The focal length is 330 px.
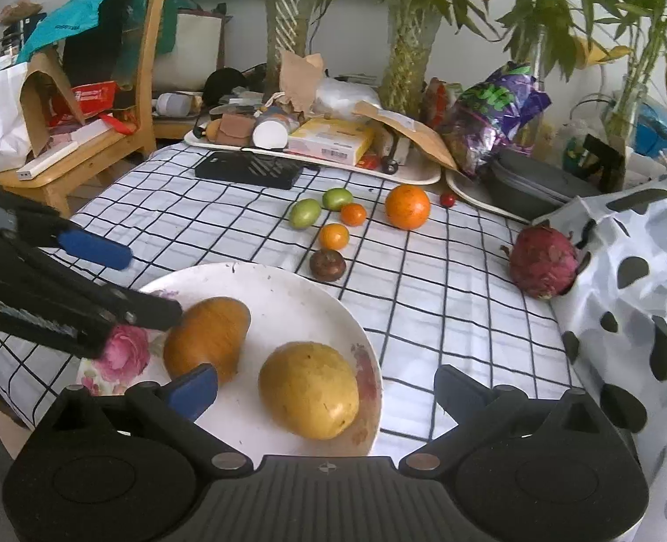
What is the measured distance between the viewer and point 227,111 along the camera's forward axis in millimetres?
468

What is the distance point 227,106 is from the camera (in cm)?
54.2

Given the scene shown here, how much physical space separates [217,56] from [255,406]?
109.8cm

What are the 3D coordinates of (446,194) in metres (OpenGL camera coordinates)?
(0.154, 0.105, -0.426)

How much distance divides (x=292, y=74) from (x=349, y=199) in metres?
0.269

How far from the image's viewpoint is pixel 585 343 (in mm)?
254

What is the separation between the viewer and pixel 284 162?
0.450 metres

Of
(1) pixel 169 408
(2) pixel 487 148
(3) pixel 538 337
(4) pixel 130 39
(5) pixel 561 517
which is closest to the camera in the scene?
(5) pixel 561 517

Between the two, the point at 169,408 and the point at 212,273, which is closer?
the point at 169,408

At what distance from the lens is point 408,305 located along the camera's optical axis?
11.40 inches

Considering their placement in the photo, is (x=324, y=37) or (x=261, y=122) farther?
(x=324, y=37)

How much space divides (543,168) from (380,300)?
0.351 m

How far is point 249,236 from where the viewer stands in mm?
340

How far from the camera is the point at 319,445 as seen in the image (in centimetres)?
18.2

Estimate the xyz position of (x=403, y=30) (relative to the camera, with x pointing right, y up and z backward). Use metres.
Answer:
(0.118, 0.403, -0.435)

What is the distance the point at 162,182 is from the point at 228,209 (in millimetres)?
135

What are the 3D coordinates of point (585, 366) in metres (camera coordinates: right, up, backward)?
(0.248, -0.089, -0.243)

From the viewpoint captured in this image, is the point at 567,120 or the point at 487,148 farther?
the point at 567,120

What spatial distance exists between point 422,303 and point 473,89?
1.290 feet

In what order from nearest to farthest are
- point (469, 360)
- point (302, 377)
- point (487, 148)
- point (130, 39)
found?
point (302, 377)
point (469, 360)
point (487, 148)
point (130, 39)

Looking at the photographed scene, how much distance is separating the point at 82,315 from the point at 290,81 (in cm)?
49.8

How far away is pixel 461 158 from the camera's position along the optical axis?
17.87 inches

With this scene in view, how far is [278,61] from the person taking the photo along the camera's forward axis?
53.8 centimetres
